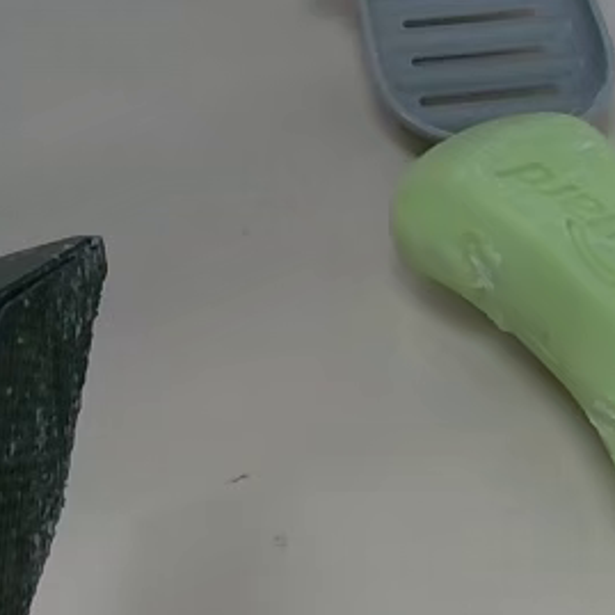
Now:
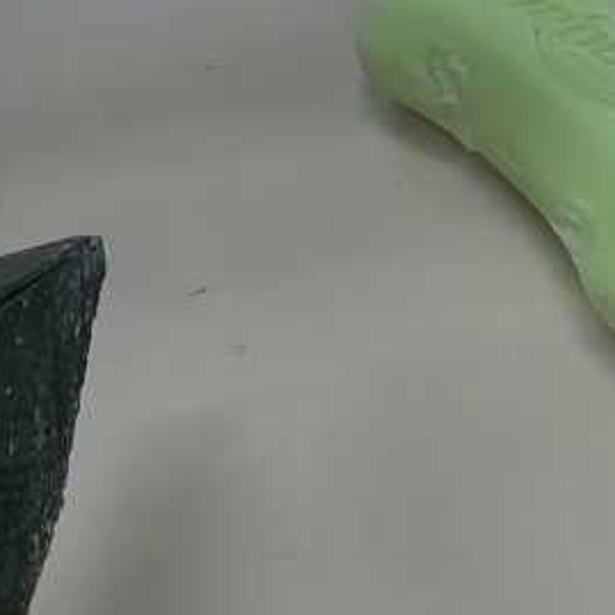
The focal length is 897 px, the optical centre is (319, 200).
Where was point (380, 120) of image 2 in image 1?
[414, 295]
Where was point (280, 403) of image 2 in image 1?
[323, 608]
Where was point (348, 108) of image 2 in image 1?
[382, 284]
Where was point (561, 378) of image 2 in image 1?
[604, 578]
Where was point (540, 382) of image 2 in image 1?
[583, 583]
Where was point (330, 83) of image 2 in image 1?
[363, 257]
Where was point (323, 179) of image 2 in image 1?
[359, 360]
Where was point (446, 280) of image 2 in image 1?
[485, 469]
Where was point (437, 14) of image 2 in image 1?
[471, 202]
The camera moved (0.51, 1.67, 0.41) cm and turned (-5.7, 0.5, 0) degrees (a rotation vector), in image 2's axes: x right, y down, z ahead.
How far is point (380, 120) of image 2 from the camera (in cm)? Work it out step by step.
Same point in image 1: (414, 295)
Lens distortion: small
Corrected for the turn = (414, 295) rotated by (5.7, -0.5, 0) degrees = (406, 205)
Disparity in y = 205 - 120 = 85 px
Pixels from centre = 205 - 200 = 5 px
Depth = (focal length × move down - pixels from centre × move ahead) / disparity = (897 × 1.67 - 5 × 0.41) / 85 = (1497.99 - 2.05) / 85 = 1495.94 / 85 = 17.6 cm
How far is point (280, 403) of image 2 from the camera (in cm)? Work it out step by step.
Same point in image 1: (323, 608)
Lens distortion: small
Corrected for the turn = (323, 608) rotated by (5.7, -0.5, 0) degrees = (315, 505)
Disparity in y = 505 - 403 = 102 px
Pixels from centre = 505 - 200 = 305 px
Depth = (focal length × move down - pixels from centre × move ahead) / disparity = (897 × 1.67 - 305 × 0.41) / 102 = (1497.99 - 125.05) / 102 = 1372.94 / 102 = 13.5 cm
